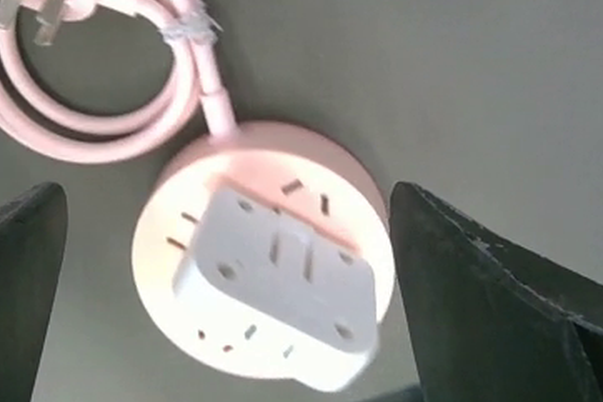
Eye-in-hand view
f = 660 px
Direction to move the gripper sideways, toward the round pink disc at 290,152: right.
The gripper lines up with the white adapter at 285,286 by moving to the right.
